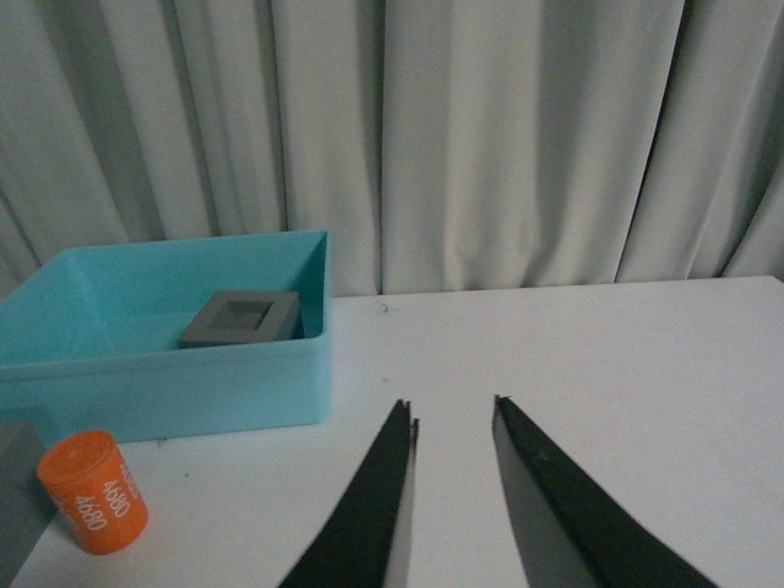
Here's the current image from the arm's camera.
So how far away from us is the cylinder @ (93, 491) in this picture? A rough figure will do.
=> 318mm.
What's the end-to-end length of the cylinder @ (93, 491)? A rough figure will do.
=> 91mm.
